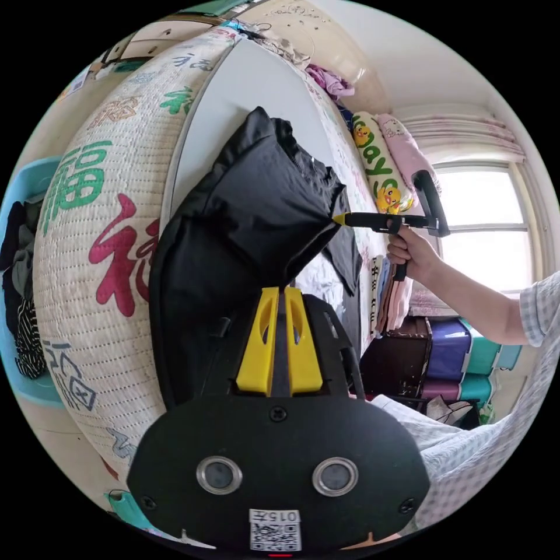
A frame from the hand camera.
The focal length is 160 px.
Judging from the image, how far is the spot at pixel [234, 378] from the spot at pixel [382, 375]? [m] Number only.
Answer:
1.44
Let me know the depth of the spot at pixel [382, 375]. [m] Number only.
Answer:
1.03
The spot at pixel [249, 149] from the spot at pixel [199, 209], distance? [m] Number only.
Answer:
0.11
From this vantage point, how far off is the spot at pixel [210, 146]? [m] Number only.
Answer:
0.15
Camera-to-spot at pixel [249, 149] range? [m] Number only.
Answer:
0.16
